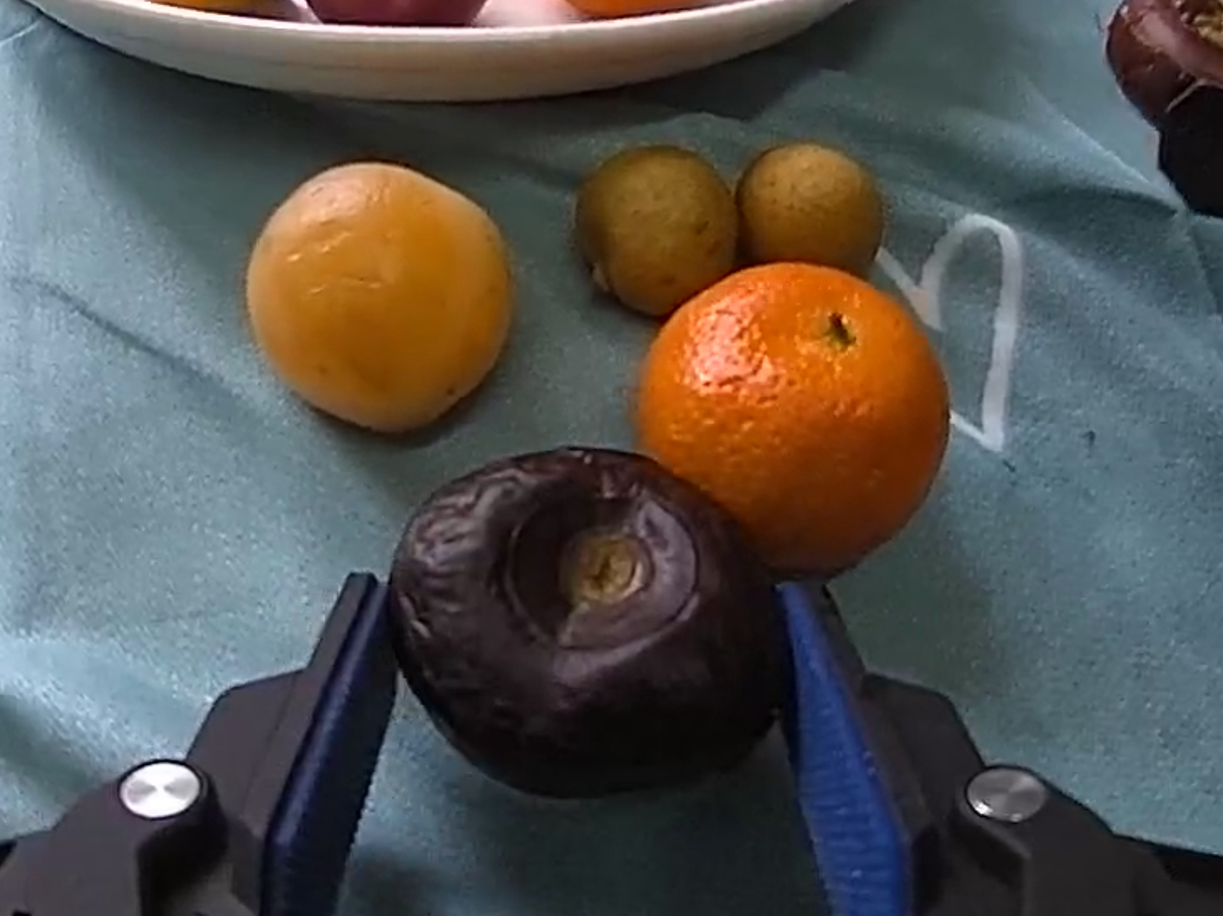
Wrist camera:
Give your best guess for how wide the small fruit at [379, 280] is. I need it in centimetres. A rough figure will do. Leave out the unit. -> 4
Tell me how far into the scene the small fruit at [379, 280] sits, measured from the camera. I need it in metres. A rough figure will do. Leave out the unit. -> 0.14
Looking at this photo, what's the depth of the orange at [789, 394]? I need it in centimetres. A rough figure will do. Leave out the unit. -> 13
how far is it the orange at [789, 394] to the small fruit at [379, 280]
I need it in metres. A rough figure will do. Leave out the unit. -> 0.06
